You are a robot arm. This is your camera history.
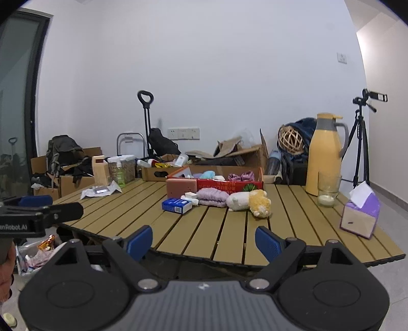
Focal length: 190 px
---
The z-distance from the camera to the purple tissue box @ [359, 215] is 33.2 cm.
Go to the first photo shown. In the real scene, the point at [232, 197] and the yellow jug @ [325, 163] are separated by 36.2 cm, point to point.
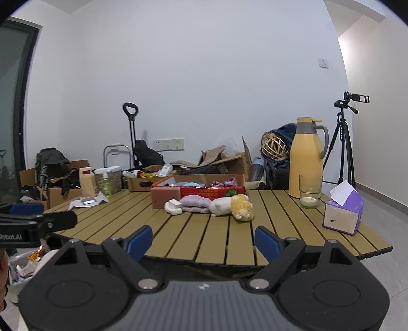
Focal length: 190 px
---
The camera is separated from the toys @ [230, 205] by 52.7 cm.
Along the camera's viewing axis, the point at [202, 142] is 136.5 cm out.
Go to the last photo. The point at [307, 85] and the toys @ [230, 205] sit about 122.6 cm from each other.
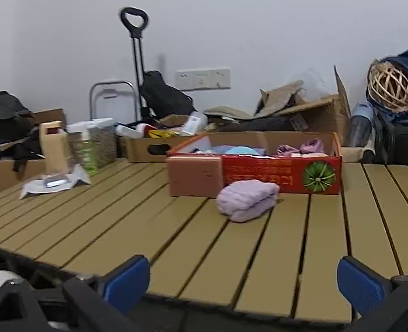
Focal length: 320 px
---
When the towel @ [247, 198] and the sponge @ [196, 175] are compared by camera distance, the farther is the sponge.
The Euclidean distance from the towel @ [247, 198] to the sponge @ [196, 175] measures 12.8 cm.
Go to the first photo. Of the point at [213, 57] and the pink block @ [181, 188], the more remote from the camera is the point at [213, 57].
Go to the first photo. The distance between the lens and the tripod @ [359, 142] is 86.1 cm.
